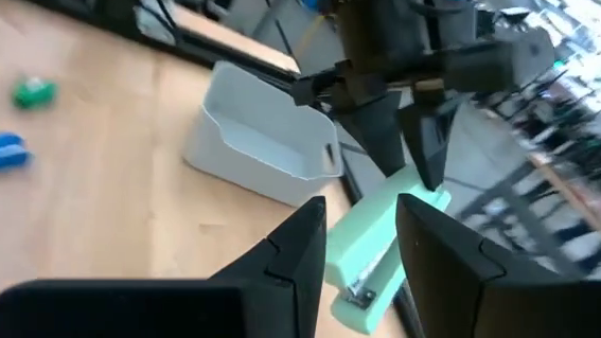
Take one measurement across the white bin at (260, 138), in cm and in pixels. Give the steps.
Actual span ≈ 19.1 cm
Edges: (202, 111), (342, 167)
Span in the image = √((342 − 202)² + (167 − 111)²) = 151 px
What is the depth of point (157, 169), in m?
0.380
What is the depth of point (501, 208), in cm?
274.3
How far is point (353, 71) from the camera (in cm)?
22.6
